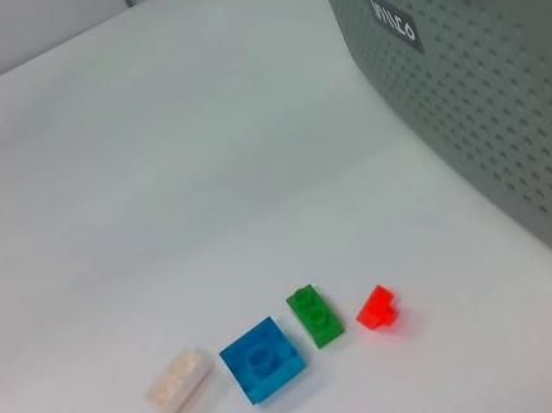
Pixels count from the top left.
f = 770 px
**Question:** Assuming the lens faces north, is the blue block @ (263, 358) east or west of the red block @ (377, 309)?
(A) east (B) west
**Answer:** B

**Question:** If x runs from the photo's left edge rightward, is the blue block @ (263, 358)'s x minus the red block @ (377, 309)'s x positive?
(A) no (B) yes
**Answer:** A

